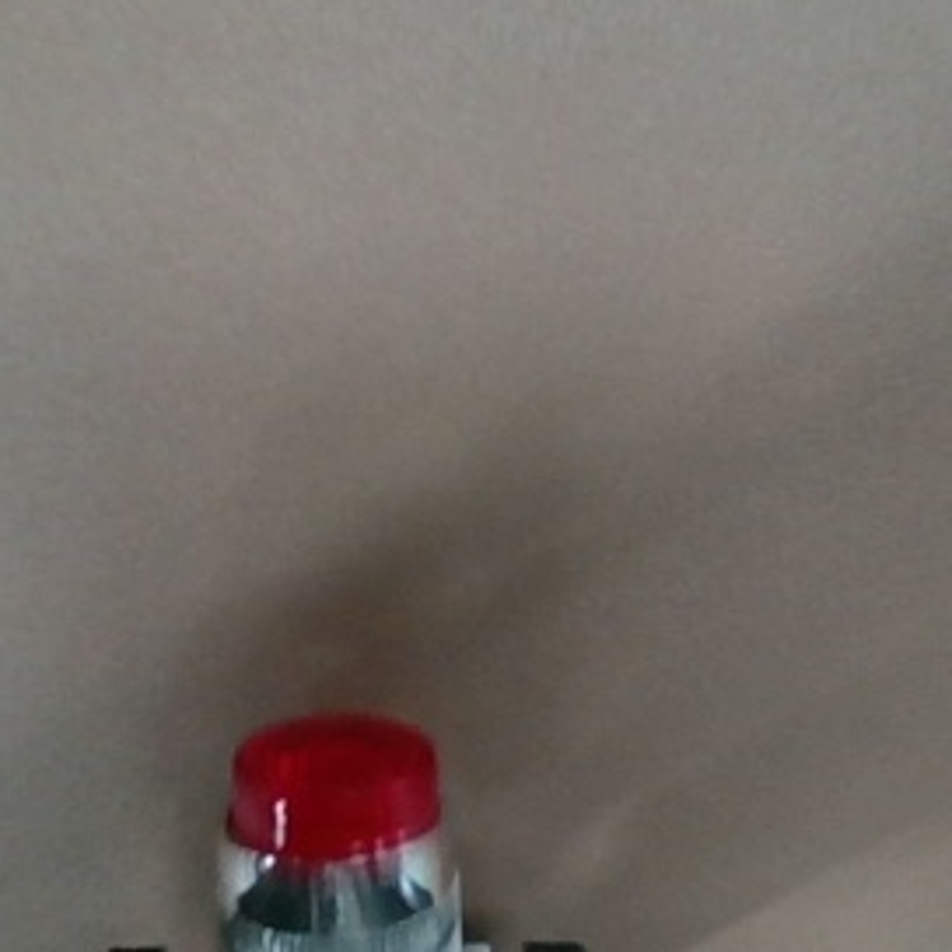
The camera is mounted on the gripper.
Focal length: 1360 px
Query: In the real world, how wide is the red cap seen at column 330, row 789? Tell me briefly.
Result: Around 2.2 centimetres, I'd say.
